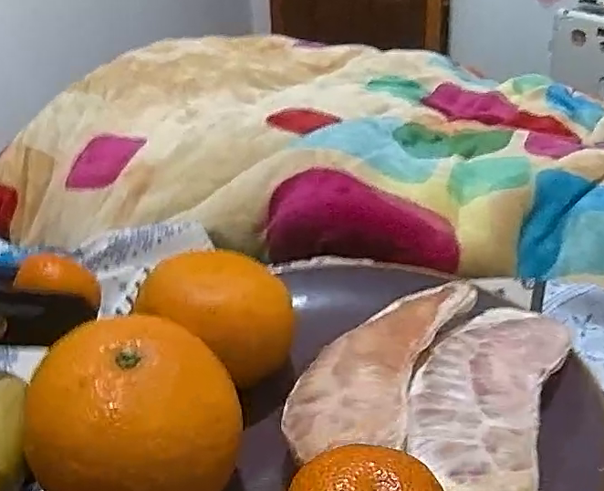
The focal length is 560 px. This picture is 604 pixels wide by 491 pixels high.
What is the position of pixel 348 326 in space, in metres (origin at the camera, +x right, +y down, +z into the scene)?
(0.020, 0.035, 0.242)

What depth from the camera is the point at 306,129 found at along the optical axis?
613 millimetres

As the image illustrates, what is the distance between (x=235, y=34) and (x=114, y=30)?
90.2 centimetres

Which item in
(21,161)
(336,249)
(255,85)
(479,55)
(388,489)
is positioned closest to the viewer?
(388,489)

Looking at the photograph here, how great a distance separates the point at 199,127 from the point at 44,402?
0.523 m

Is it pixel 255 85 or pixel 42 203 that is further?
pixel 255 85

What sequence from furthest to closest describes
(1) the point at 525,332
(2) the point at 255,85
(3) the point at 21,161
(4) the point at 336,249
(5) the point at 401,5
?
(5) the point at 401,5, (2) the point at 255,85, (3) the point at 21,161, (4) the point at 336,249, (1) the point at 525,332

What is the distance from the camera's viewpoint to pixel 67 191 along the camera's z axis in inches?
23.92

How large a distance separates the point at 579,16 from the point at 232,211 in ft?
4.589

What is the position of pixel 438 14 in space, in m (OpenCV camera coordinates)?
(0.447, -0.836, 1.839)

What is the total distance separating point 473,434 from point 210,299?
98 mm

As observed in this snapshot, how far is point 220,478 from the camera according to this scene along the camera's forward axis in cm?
14.2

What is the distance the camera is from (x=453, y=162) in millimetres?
540

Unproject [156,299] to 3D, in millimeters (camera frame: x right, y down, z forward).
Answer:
(-53, 18, 200)

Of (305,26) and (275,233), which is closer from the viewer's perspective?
(275,233)

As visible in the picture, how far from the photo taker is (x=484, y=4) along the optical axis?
1795 mm

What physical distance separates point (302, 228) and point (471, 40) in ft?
5.657

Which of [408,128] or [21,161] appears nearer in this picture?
[408,128]

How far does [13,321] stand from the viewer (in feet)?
0.482

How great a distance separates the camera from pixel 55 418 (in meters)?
0.133

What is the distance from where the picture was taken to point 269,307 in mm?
201

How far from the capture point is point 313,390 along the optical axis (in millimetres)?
176

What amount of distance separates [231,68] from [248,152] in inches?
12.39
